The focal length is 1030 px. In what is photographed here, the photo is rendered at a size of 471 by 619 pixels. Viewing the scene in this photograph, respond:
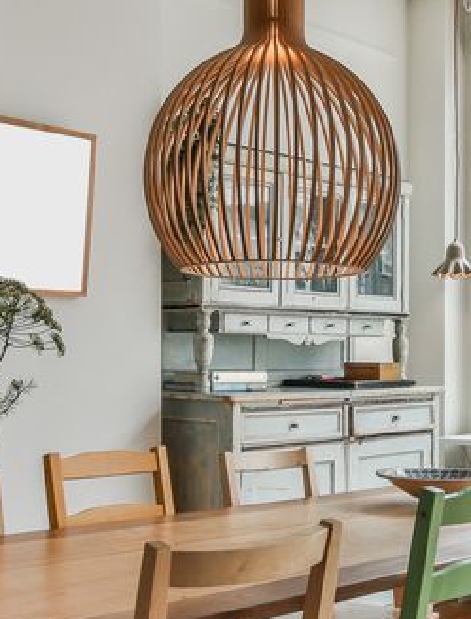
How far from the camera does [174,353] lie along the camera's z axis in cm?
427

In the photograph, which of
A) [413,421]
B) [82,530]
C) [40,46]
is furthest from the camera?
[413,421]

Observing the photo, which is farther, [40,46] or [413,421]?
[413,421]

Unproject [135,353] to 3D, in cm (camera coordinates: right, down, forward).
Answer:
(-37, 17, 385)

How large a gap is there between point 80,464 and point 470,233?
125 inches

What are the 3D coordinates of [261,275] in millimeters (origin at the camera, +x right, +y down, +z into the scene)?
(60, -72, 2260)

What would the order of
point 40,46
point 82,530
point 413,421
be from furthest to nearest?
point 413,421, point 40,46, point 82,530

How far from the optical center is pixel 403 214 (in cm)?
501

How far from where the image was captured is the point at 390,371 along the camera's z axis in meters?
4.50

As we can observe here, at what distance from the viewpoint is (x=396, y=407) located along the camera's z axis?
177 inches

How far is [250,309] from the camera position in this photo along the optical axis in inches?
164

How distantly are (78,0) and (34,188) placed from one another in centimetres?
71

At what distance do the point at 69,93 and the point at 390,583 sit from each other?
2.36 m

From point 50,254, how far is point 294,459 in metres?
1.20

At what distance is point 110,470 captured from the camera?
8.76 ft

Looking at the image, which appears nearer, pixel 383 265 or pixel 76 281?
pixel 76 281

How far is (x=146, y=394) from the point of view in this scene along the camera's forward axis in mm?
3867

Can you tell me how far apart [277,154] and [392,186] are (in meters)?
0.28

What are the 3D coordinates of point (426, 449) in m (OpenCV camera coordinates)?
(0.88, 0.64, 4.63)

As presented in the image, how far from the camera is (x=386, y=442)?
442cm

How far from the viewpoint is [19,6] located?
3.60 m

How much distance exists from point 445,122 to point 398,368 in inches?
56.3
